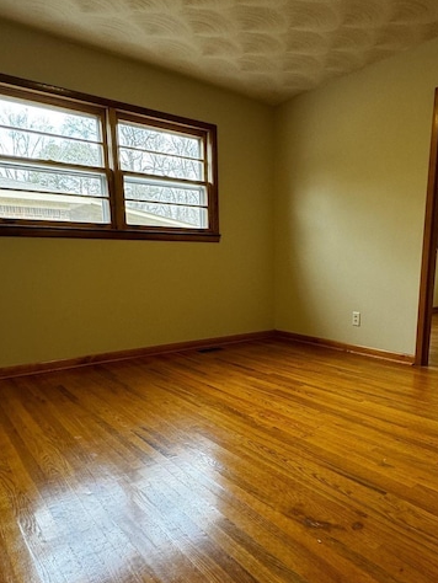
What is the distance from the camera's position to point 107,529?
1.22 metres

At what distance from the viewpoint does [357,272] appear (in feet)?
11.7

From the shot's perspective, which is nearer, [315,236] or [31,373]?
[31,373]

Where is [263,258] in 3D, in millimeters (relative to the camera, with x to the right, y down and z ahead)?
(530, -307, 4425)

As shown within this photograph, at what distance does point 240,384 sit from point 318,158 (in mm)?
2404

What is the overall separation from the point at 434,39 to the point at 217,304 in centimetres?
272

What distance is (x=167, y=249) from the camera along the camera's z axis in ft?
12.4

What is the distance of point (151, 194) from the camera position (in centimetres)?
375

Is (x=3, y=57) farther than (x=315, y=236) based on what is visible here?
No

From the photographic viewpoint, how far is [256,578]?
94cm

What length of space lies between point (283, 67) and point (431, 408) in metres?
2.98

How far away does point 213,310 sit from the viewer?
4.07 meters

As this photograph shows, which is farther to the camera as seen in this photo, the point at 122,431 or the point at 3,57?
the point at 3,57

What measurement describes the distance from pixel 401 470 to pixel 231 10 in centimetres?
290

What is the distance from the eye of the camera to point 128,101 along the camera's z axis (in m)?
3.59

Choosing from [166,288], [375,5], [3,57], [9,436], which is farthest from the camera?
[166,288]

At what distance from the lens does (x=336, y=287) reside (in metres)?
3.76

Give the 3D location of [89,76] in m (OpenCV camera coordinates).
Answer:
(-0.92, -1.55, 3.43)

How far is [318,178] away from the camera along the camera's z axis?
395 cm

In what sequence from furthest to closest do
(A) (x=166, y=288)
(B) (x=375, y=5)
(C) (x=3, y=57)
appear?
(A) (x=166, y=288), (C) (x=3, y=57), (B) (x=375, y=5)

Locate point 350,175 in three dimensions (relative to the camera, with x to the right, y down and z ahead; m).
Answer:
(1.21, -1.00, 3.65)

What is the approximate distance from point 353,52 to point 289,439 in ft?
9.87

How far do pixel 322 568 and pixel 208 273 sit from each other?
321 centimetres
